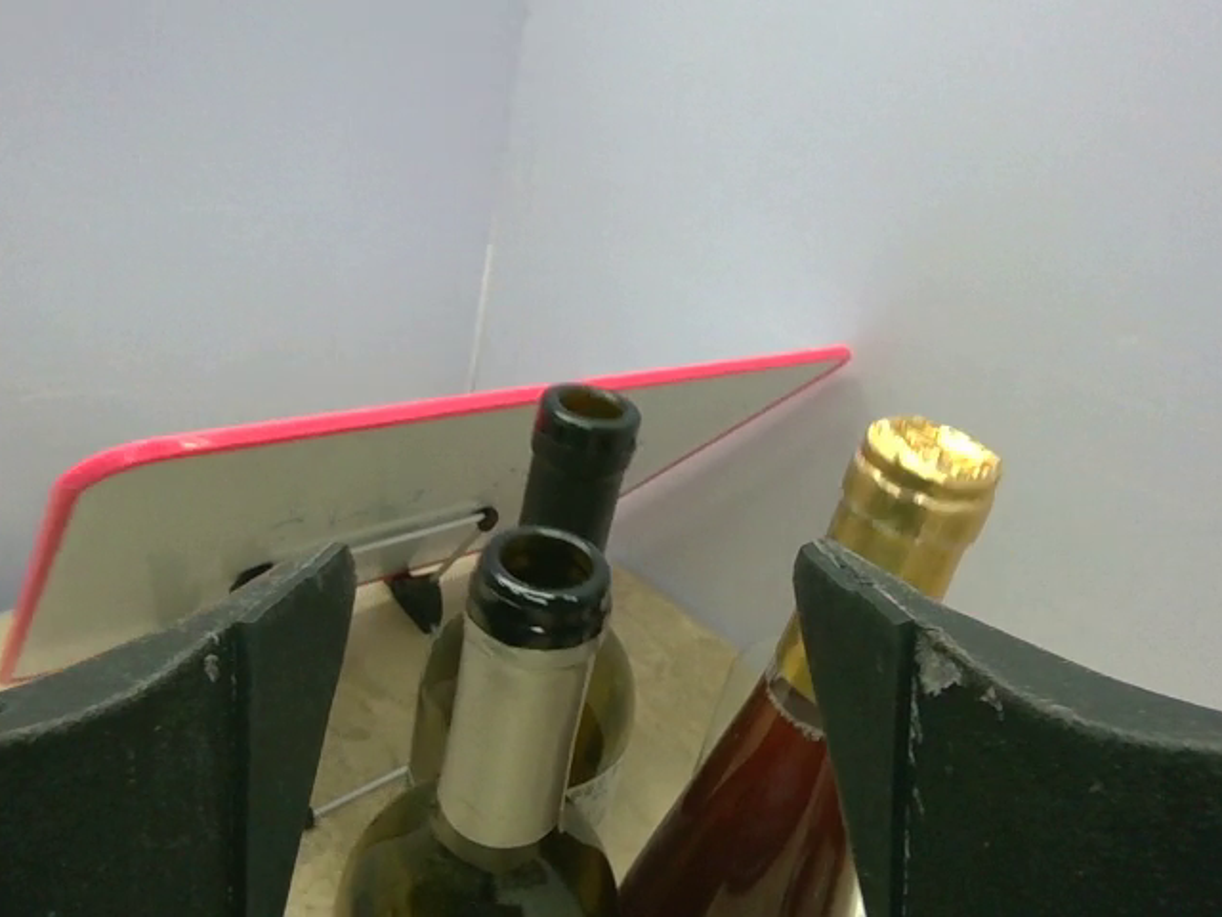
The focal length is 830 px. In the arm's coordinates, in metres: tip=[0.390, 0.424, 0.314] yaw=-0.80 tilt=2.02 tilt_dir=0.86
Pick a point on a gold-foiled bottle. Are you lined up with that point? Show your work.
Gold-foiled bottle: at (743, 858)
Going straight down, the gripper lands at: (554, 656)
Error right in the image ~ 0.056 m
Error up in the image ~ 0.013 m (measured in the arm's xy plane; from this camera angle, the point appears below the landing spot)
Image right, in the arm's axes = (cos(yaw), sin(yaw)) = (cos(-0.80), sin(-0.80)) = (0.697, -0.717)
Image up, in the arm's axes = (-sin(yaw), cos(yaw)) = (0.717, 0.697)
Move = error right * image right + error up * image up = 0.056 * (0.697, -0.717) + 0.013 * (0.717, 0.697) = (0.048, -0.031) m
Goal = tip + move = (0.390, 0.424) + (0.048, -0.031) = (0.438, 0.393) m
Distance to move = sqrt(0.048**2 + (-0.031)**2) = 0.057 m
Lined up (within 0.02 m)? 0.057 >= 0.02, so no
